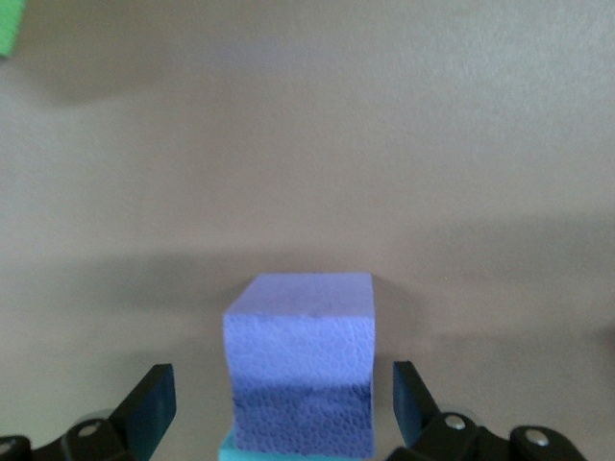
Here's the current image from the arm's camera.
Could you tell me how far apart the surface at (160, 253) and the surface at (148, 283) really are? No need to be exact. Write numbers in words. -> two centimetres
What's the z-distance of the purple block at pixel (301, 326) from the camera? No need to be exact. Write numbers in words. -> thirteen centimetres
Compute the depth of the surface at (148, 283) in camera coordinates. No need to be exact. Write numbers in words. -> twenty centimetres
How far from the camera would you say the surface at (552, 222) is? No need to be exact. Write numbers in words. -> seventeen centimetres
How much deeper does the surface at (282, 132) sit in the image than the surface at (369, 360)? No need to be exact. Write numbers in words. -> five centimetres
